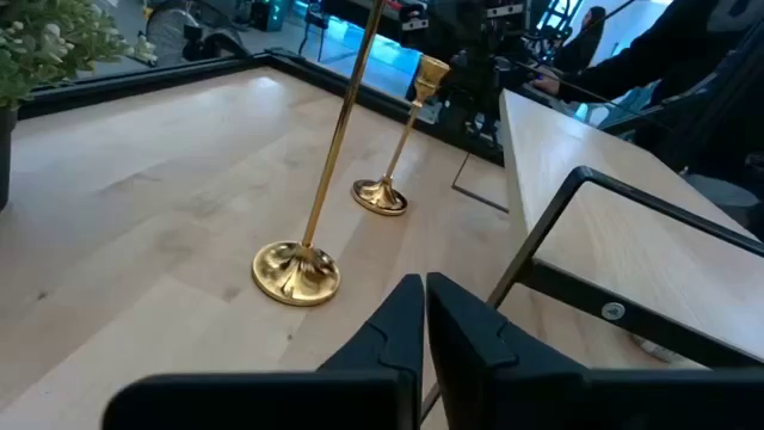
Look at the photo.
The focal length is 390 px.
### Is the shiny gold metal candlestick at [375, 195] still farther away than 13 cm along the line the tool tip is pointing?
Yes

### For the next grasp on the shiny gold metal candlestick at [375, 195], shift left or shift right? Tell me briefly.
Left!

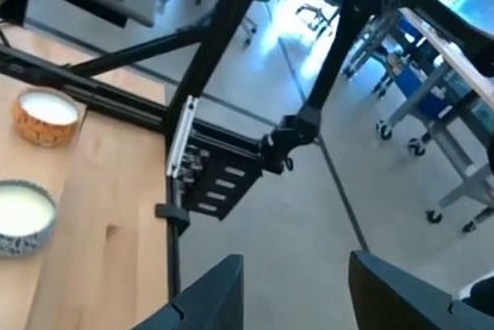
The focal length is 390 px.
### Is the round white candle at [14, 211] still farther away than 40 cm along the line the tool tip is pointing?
No

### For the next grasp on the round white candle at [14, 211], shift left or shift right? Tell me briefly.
Left!

